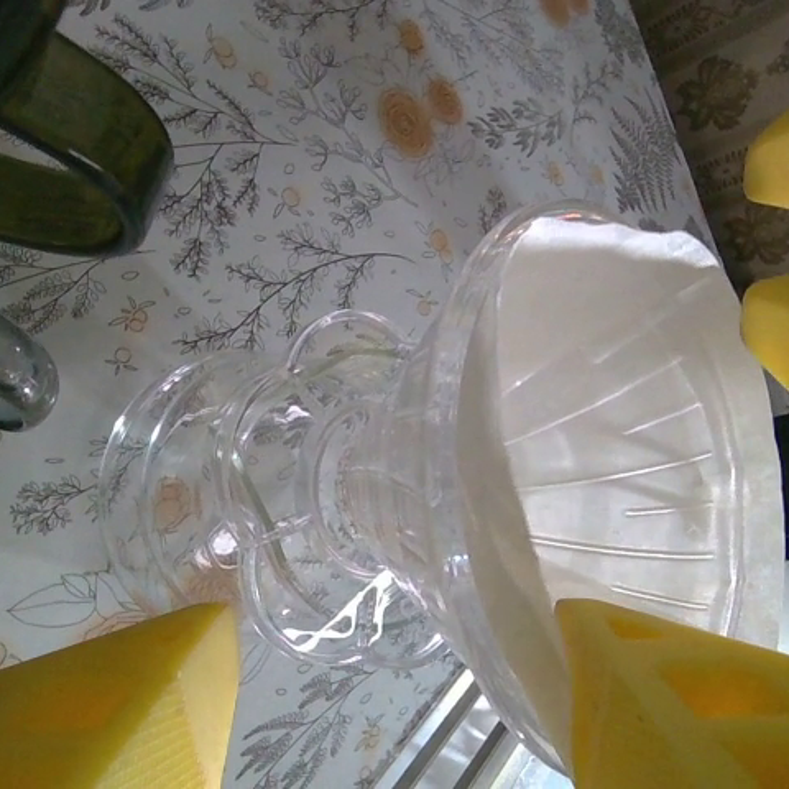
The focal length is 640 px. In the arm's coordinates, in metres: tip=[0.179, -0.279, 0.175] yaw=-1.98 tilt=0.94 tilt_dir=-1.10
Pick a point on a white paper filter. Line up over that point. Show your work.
White paper filter: at (625, 413)
Going straight down, the gripper lands at: (81, 581)
Offset right in the picture ~ 0.079 m
Offset up in the picture ~ 0.042 m
Picture right, in the arm's axes = (cos(yaw), sin(yaw)) = (cos(-1.98), sin(-1.98)) = (-0.398, -0.917)
Picture up, in the arm's axes = (-sin(yaw), cos(yaw)) = (0.917, -0.398)
Move = offset right * picture right + offset up * picture up = 0.079 * (-0.398, -0.917) + 0.042 * (0.917, -0.398) = (0.007, -0.089) m
New position = tip + move = (0.179, -0.279) + (0.007, -0.089) = (0.186, -0.368) m
Length of the move = sqrt(0.007**2 + (-0.089)**2) = 0.089 m
Lined up already (within 0.02 m)? 0.089 >= 0.02, so no
